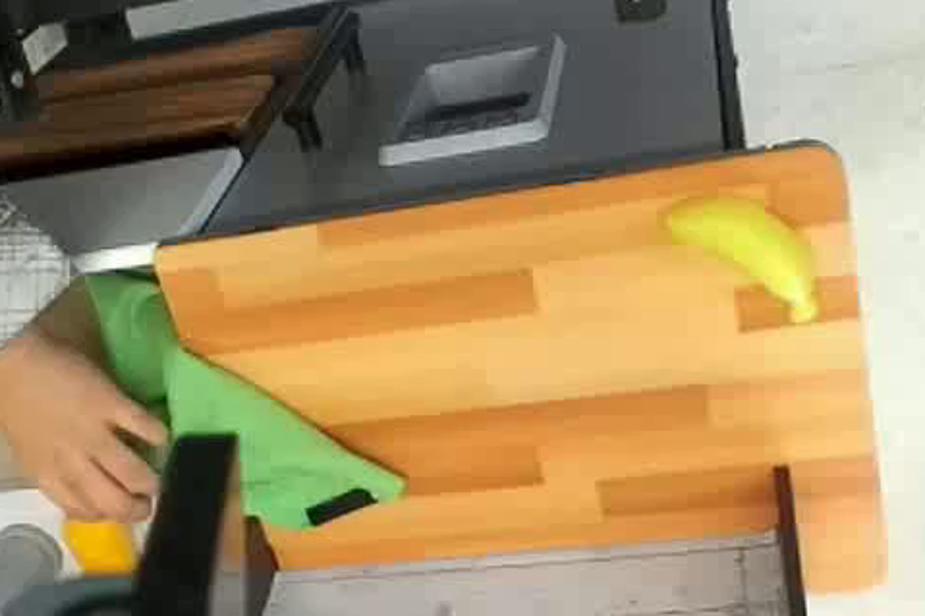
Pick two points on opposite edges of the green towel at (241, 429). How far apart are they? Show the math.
Physical span ≈ 19.8 cm
Edges: (97, 315), (347, 512)
Span in the image = √((347 - 97)² + (512 - 315)²) = 318 px
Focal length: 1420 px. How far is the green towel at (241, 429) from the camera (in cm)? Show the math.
Depth = focal length × physical span / span in the image = 1420 × 19.8 / 318 = 88.4 cm
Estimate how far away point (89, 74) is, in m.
1.29
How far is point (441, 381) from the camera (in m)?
0.84
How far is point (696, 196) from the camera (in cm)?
75.2
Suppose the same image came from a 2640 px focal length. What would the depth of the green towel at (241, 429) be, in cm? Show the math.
Depth = focal length × physical span / span in the image = 2640 × 19.8 / 318 = 164.4 cm
